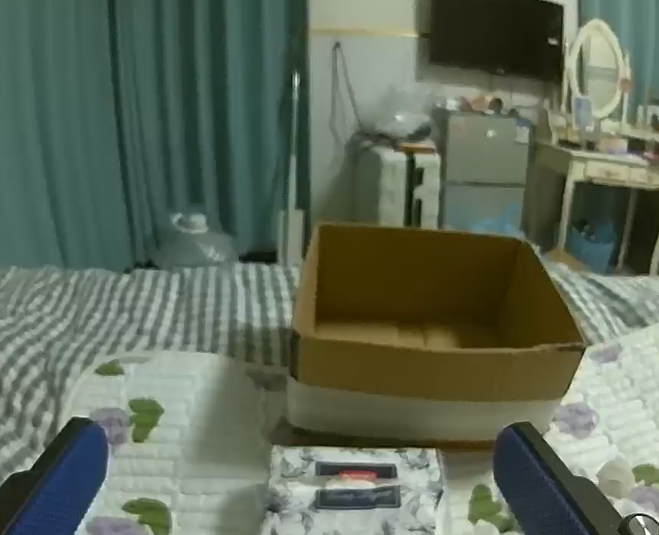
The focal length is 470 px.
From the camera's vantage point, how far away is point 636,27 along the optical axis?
193.3 centimetres

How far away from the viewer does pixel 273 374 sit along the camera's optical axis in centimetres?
42.7

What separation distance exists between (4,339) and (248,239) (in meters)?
1.94

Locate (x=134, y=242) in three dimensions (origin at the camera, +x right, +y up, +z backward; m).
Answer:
(-0.943, 0.130, -2.164)

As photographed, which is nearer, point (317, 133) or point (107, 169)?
point (107, 169)

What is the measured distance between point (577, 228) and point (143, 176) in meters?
2.11

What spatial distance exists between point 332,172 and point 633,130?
1588 mm

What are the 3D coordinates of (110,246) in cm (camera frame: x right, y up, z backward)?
(-94.9, 10.2, -191.6)

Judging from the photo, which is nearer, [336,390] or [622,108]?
[336,390]

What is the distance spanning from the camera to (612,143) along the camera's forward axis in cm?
192.7

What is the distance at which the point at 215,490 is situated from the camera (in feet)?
1.01

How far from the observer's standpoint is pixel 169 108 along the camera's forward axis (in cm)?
201.9

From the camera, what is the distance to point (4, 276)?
0.58 meters

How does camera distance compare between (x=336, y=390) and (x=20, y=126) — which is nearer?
(x=336, y=390)

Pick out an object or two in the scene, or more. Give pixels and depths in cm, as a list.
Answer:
- floral tissue pack (352, 505): 25.2 cm

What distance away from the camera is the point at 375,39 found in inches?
77.83

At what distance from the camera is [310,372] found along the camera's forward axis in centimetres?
31.1

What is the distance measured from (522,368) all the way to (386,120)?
1.71m
